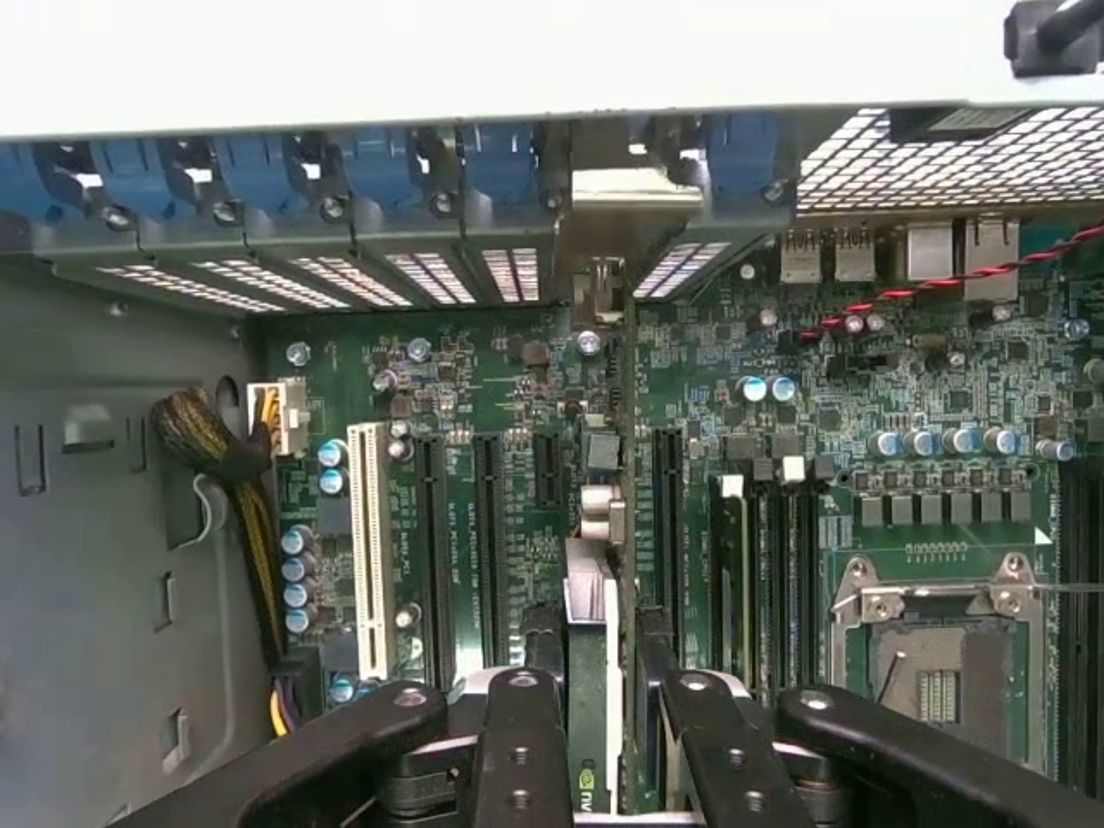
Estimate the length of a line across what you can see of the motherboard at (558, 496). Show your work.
Real size ≈ 27.9 cm
Opposite edges: (277, 488), (1070, 511)
Size in the image = √((1070 − 277)² + (511 − 488)²) = 793 px
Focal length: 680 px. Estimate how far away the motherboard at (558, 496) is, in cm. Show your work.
Depth = focal length × real size ÷ size in the image = 680 × 27.9 ÷ 793 = 23.9 cm
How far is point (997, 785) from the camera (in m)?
0.08
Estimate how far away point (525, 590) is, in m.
0.24
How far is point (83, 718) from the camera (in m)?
0.15
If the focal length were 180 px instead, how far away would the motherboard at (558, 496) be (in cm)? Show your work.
Depth = focal length × real size ÷ size in the image = 180 × 27.9 ÷ 793 = 6.3 cm
